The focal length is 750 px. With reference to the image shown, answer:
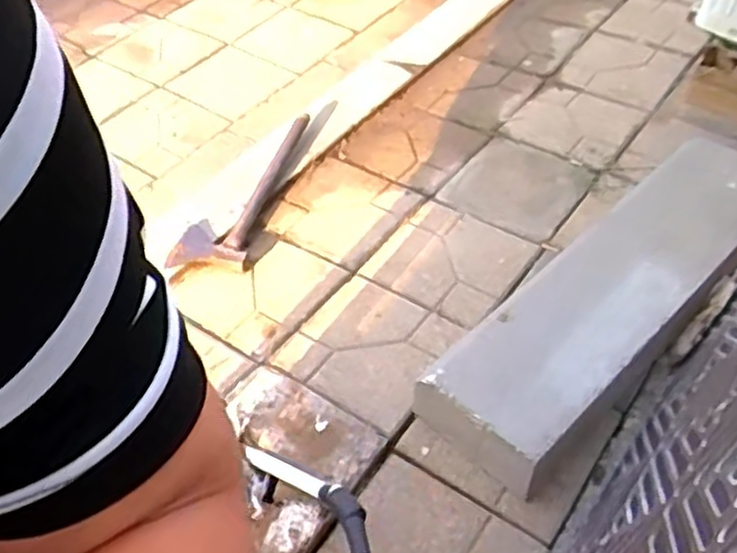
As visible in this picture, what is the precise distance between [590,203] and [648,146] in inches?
7.60

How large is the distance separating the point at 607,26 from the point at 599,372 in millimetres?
988

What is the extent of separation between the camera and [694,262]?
1.079 metres

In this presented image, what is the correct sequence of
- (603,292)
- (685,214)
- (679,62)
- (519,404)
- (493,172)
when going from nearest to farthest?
1. (519,404)
2. (603,292)
3. (685,214)
4. (493,172)
5. (679,62)

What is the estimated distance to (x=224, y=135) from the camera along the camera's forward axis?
155.9cm

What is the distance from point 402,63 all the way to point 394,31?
23.5 cm

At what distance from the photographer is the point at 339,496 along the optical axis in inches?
34.10

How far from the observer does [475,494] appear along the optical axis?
3.112ft

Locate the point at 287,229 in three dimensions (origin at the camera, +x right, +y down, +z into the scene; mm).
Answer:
(-138, -81, 1272)

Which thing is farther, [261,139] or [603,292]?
[261,139]

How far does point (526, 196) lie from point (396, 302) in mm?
336

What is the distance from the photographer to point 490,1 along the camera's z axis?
5.896 feet

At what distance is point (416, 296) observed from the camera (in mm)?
1173

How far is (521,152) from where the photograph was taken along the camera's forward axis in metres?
1.400

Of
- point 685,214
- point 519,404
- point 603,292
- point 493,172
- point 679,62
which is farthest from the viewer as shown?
point 679,62

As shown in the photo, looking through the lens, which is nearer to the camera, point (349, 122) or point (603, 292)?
point (603, 292)

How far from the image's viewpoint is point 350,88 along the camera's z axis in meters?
1.568

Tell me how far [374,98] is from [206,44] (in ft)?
1.568

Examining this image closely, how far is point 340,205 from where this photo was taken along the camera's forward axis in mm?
1320

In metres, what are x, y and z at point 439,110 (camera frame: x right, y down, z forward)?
(0.142, -0.330, 1.495)

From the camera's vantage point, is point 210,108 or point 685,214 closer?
point 685,214

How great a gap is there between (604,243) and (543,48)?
2.122ft

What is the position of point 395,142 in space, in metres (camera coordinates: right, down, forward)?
(0.051, -0.253, 1.410)
